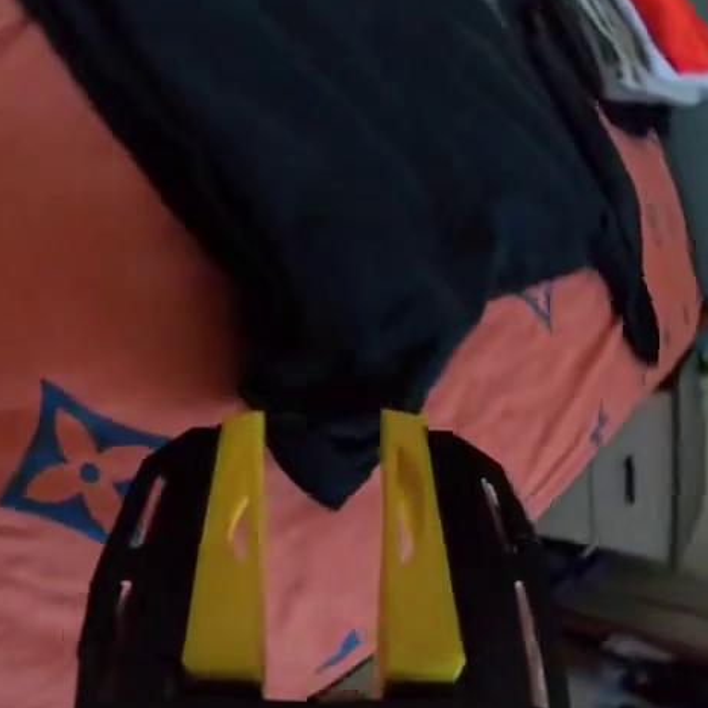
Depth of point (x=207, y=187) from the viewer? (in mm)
173 mm.
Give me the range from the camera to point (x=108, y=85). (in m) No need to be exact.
0.15 m.
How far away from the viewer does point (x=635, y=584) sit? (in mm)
1143 mm.
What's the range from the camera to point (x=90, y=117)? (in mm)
151 mm.
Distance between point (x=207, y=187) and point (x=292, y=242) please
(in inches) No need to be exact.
2 in.
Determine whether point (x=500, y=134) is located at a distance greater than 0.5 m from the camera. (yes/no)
No.
